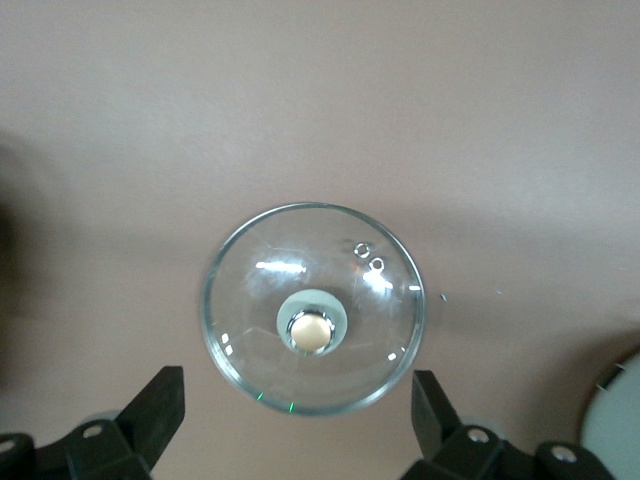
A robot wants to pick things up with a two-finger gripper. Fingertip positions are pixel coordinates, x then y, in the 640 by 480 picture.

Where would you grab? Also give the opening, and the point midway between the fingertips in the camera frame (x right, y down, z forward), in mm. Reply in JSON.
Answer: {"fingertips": [[275, 339], [352, 305]], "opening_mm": 88, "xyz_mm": [-10, 80, 396]}

